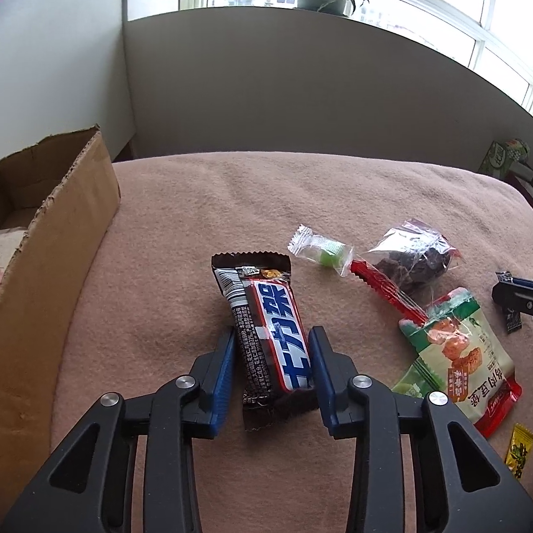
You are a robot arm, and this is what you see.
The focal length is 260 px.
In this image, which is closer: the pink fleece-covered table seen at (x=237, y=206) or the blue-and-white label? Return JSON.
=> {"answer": "blue-and-white label"}
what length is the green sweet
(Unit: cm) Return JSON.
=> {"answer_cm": 4}
